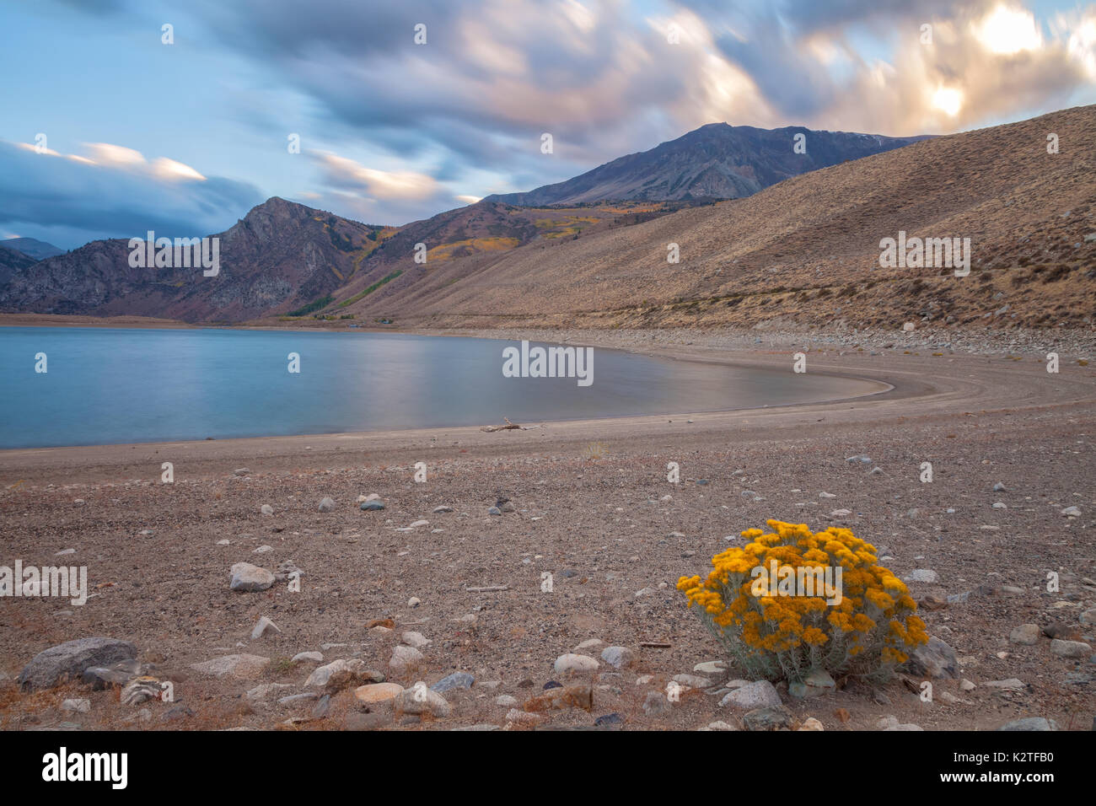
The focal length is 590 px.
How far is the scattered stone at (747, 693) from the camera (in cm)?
348.0
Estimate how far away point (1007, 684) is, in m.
3.62
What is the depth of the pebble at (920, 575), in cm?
549.6
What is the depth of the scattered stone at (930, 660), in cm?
379.5
